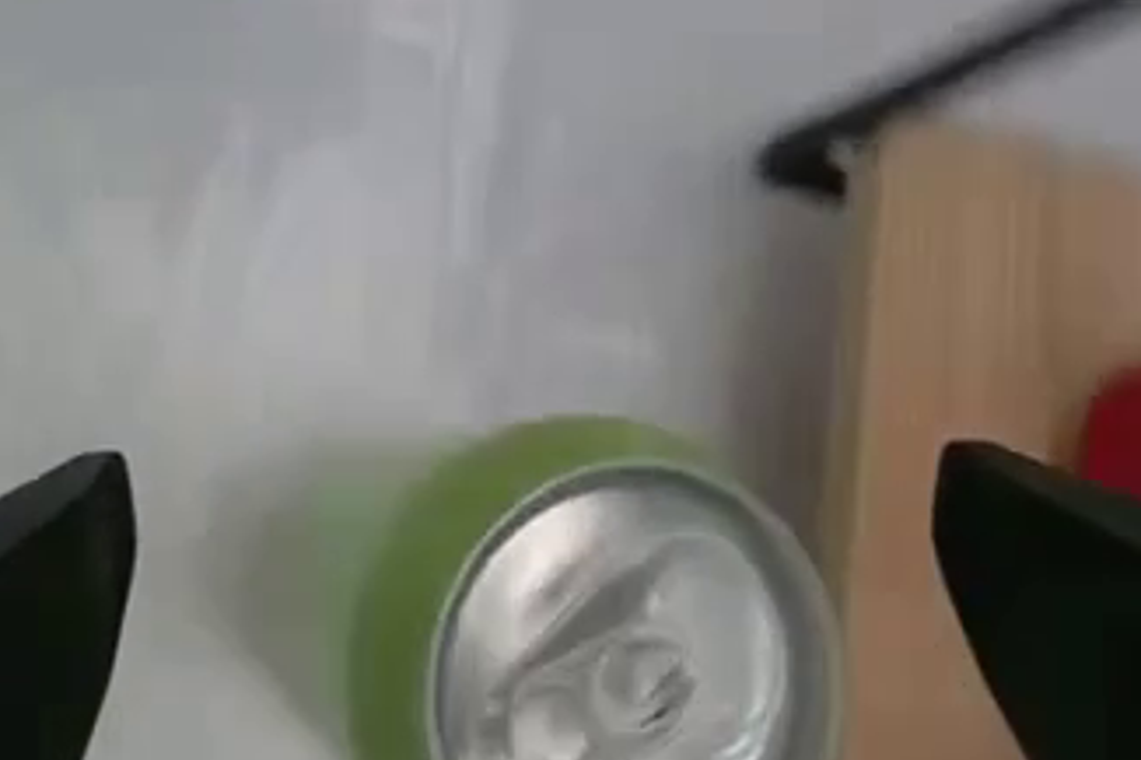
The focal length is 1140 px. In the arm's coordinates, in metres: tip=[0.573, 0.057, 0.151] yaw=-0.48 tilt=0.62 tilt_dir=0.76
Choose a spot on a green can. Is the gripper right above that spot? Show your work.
Green can: pixel (589, 660)
Where the gripper would land: (455, 537)
Error right in the image ≈ 0.016 m
Error up in the image ≈ -0.014 m
Image right, in the arm's axes = (cos(yaw), sin(yaw)) = (cos(-0.48), sin(-0.48)) = (0.887, -0.462)
Image up, in the arm's axes = (-sin(yaw), cos(yaw)) = (0.462, 0.887)
Move = error right × image right + error up × image up = 0.016 × (0.887, -0.462) + (-0.014) × (0.462, 0.887) = (0.008, -0.020) m
Goal = tip + move = (0.573, 0.057) + (0.008, -0.020) = (0.581, 0.037) m
Distance to move = √(0.008² + (-0.020)²) = 0.022 m
Lined up (within 0.02 m)? 0.022 ≥ 0.02, so no
